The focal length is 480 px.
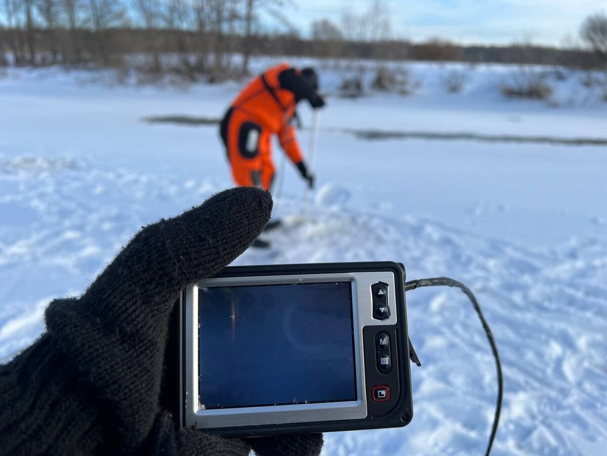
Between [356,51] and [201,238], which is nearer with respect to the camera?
[201,238]

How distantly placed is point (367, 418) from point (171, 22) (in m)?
19.6

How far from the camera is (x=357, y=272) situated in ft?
4.16

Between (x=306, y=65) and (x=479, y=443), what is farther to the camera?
(x=306, y=65)

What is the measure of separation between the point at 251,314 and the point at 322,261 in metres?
2.46

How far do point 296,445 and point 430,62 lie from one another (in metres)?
20.3

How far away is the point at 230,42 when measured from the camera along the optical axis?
17.8m

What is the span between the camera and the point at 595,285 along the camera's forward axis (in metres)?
3.33

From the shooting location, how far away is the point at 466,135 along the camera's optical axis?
356 inches

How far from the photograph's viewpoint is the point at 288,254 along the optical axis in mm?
3959

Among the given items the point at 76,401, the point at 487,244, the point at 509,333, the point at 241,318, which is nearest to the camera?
the point at 76,401

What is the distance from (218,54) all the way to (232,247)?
17.7 m

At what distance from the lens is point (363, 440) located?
1999mm

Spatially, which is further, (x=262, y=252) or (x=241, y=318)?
(x=262, y=252)

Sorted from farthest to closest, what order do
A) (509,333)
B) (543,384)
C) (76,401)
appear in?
(509,333)
(543,384)
(76,401)

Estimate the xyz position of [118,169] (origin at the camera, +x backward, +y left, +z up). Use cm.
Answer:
(-612, 237, 75)

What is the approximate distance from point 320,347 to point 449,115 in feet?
38.7

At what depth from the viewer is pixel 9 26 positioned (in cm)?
2333

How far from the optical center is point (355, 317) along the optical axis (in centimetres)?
127

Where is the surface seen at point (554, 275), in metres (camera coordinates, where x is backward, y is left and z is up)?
(-3.47, -1.81, -0.35)

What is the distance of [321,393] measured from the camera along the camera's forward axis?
49.0 inches

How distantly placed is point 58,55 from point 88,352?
25741mm

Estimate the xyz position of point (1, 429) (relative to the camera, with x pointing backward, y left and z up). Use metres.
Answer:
(-0.97, 0.61, -0.41)
